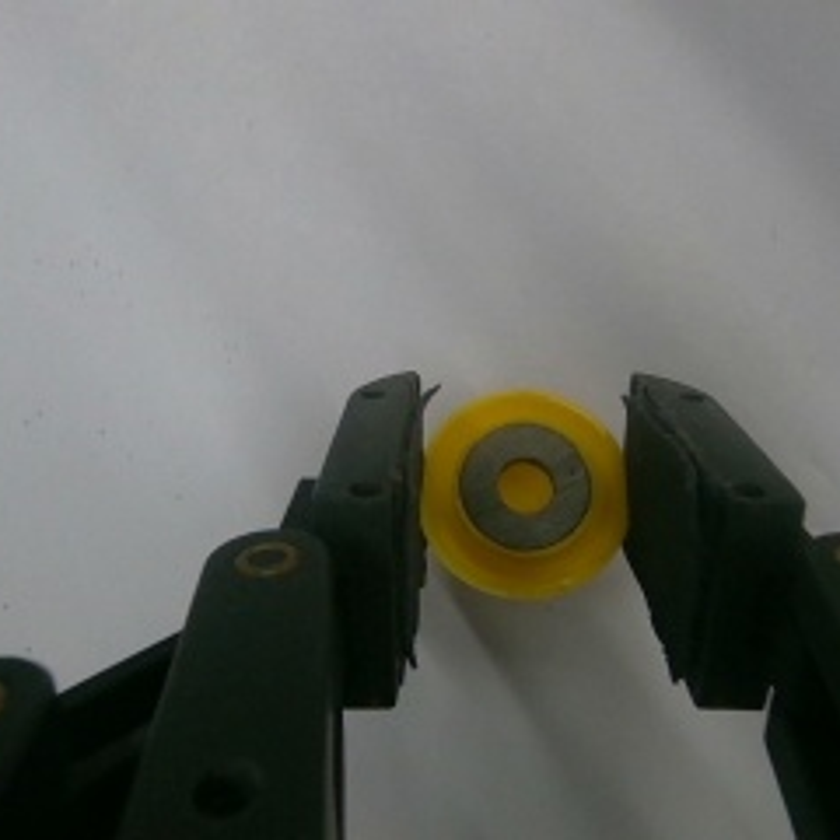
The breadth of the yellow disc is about 0.02m.
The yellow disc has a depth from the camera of 0.09m.
